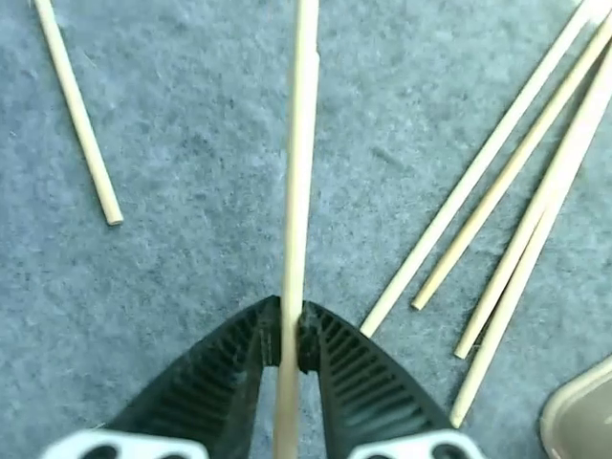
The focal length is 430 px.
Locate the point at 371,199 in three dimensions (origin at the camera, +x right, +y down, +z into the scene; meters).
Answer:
(0.022, -0.012, 0.173)

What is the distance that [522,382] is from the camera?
0.17 metres

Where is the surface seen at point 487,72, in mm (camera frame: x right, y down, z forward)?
(70, -65, 178)

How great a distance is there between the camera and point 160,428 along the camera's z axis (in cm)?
7.8

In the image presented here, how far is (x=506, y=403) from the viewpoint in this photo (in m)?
0.17

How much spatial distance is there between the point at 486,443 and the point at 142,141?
180 mm

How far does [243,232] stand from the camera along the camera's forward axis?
0.562ft

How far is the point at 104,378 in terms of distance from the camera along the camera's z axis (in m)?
0.17

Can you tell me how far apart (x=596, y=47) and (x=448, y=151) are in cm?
7.7

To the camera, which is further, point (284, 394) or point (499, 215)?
point (499, 215)

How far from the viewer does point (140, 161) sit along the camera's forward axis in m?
0.17

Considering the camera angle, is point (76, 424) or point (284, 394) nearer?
point (284, 394)

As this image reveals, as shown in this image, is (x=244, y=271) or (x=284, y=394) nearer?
(x=284, y=394)

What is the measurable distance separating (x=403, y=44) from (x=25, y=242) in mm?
171

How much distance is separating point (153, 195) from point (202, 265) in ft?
0.11

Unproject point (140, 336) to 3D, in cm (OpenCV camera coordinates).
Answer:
(-6.9, 4.1, 16.7)

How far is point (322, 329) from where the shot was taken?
0.12 meters

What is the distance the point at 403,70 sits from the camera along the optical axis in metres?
0.18

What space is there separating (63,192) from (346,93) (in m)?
0.12

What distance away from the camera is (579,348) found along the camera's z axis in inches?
6.74

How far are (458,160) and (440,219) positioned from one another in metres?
0.03
